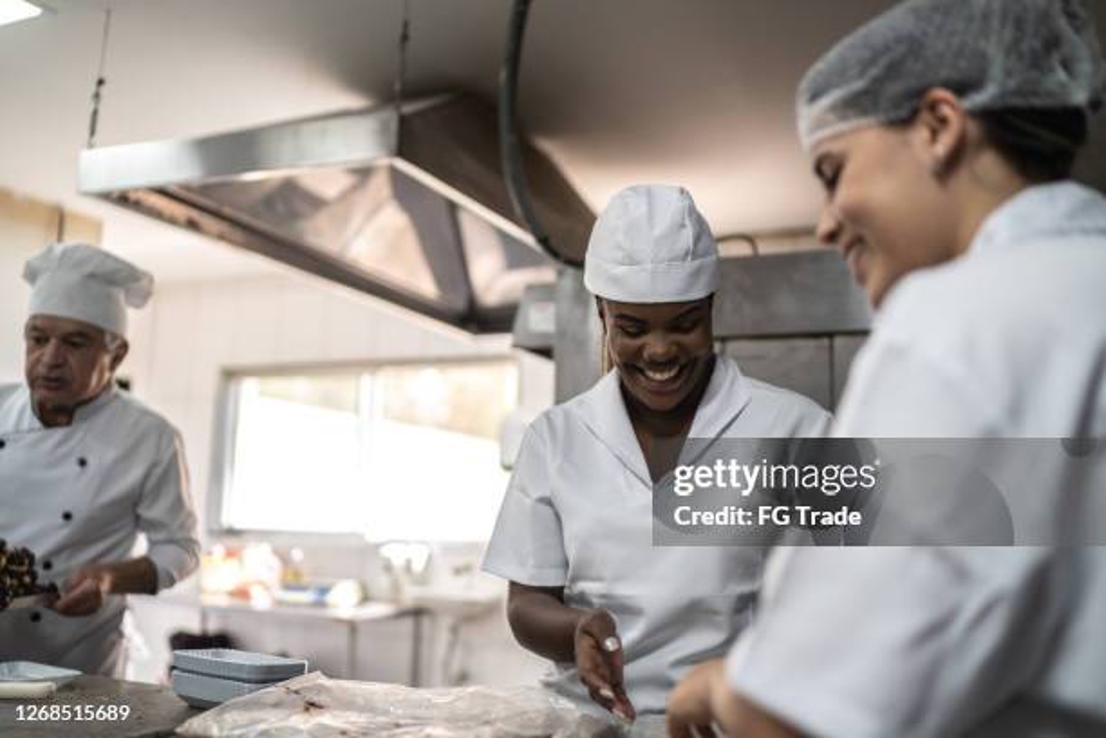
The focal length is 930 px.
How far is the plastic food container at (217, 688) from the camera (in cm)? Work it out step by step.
Edge pixels: (171, 672), (274, 684)
Actual size: about 16.4 cm
Size in the image = sqrt((274 - 171)^2 + (684 - 672)^2) = 104 px
Distance from the camera = focal length * actual size / size in the image = 930 * 16.4 / 104 = 146.7 cm
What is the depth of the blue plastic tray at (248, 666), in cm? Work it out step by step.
Edge pixels: (171, 653), (307, 672)
Actual size: about 21.8 cm
Size in the image = sqrt((307 - 171)^2 + (672 - 653)^2) = 137 px
Distance from the camera = focal length * actual size / size in the image = 930 * 21.8 / 137 = 148.0 cm
